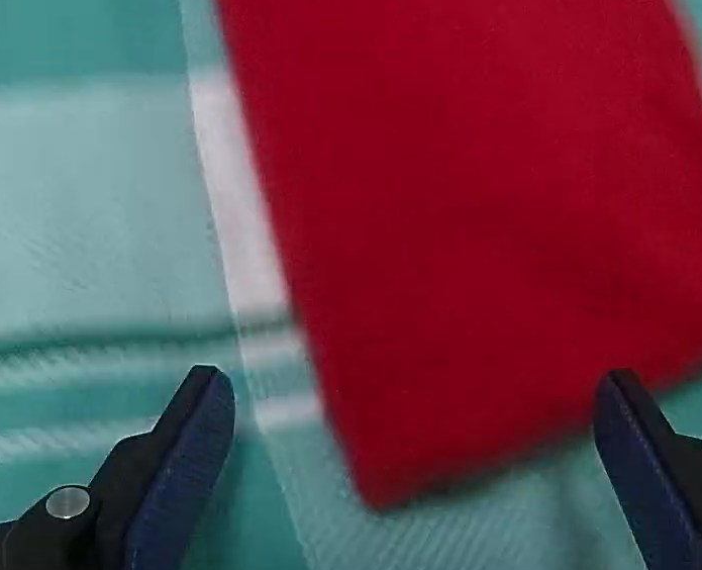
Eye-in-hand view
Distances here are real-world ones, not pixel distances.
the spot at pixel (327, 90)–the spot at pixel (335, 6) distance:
3.6 centimeters
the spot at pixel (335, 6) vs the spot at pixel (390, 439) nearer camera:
the spot at pixel (390, 439)
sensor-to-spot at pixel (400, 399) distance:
15.1 centimeters
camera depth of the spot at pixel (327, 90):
18.3 centimeters
